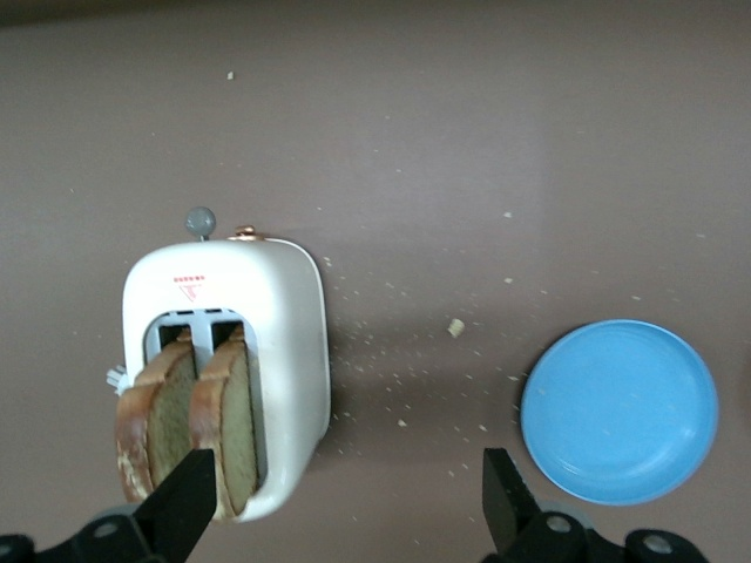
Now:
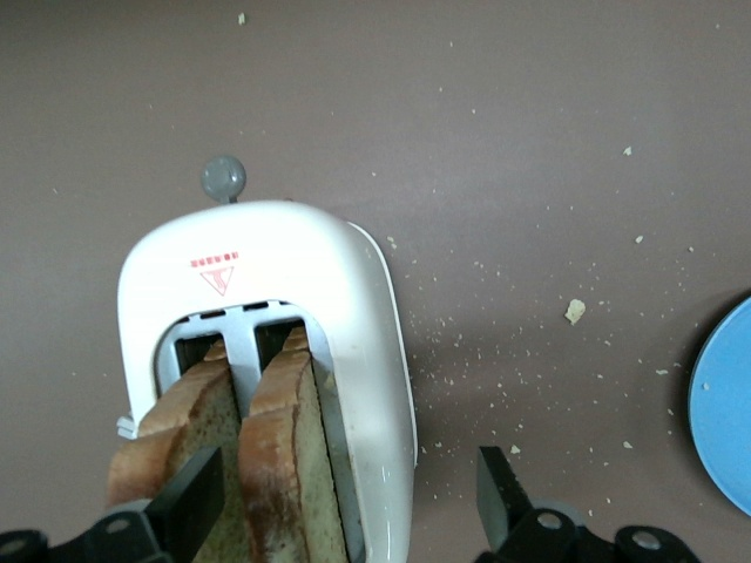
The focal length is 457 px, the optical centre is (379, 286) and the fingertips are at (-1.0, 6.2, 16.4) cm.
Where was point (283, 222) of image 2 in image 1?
[235, 260]
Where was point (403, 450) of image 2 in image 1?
[301, 409]
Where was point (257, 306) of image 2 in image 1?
[214, 311]
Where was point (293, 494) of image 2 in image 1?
[218, 424]
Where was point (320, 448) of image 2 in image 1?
[244, 402]
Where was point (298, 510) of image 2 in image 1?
[219, 433]
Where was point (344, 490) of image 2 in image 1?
[258, 430]
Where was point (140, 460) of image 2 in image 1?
[135, 398]
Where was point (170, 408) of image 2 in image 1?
[154, 371]
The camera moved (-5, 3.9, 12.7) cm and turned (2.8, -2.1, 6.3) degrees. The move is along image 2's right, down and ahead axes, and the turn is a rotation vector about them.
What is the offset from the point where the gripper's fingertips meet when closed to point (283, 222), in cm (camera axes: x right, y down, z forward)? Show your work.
Same point in image 1: (235, 260)
Lens distortion: small
With the camera's turn undone = (235, 260) rotated by (-2.8, 2.1, -6.3) degrees = (253, 297)
Shift in y = 297 − 222 = 75 px
Pixels from centre = 297 − 286 = 11 px
Depth = (focal length × move down − pixels from centre × move ahead) / shift = (457 × 3.9 − 11 × 12.7) / 75 = (1782.3 − 139.7) / 75 = 1642.6 / 75 = 21.9 cm
Right of the camera = (x − centre x) × depth / focal length = (283 − 379) × 21.9 / 457 = -4.6 cm
Down from the camera = (y − centre y) × depth / focal length = (222 − 286) × 21.9 / 457 = -3.1 cm
Offset = (right, down, depth) − fingertips = (-4.6, -3.1, 21.9) − (-1.0, 6.2, 16.4) = (-3.6, -9.3, 5.5) cm
Would the fingertips close on that exact spot? no
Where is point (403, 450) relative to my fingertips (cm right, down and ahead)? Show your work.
Same point in image 1: (301, 409)
Lens distortion: small
With the camera's turn undone = (301, 409) rotated by (-2.8, 2.1, -6.3) degrees = (332, 440)
Shift in x = 332 − 403 = -71 px
Pixels from centre = 332 − 379 = -47 px
Depth = (focal length × move right − pixels from centre × move ahead) / shift = (457 × (-5) − (-47) × 12.7) / (-71) = (-2285 − (-596.9)) / (-71) = -1688.1 / (-71) = 23.8 cm
Right of the camera = (x − centre x) × depth / focal length = (403 − 379) × 23.8 / 457 = 1.2 cm
Down from the camera = (y − centre y) × depth / focal length = (450 − 286) × 23.8 / 457 = 8.5 cm
Offset = (right, down, depth) − fingertips = (1.2, 8.5, 23.8) − (-1.0, 6.2, 16.4) = (2.2, 2.3, 7.4) cm
Would the fingertips close on that exact spot? no
